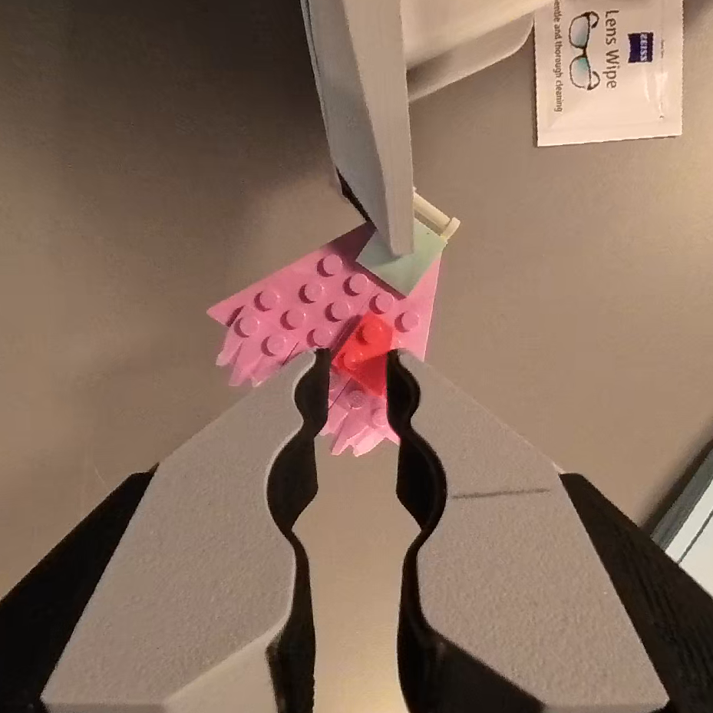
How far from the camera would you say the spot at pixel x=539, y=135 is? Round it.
9 inches
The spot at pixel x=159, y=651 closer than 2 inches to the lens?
nope
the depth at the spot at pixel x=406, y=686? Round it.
9 inches
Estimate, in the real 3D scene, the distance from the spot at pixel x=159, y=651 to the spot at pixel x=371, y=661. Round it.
7 inches
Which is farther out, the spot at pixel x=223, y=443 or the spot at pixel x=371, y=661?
the spot at pixel x=371, y=661
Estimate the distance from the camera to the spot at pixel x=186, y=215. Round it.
9 inches
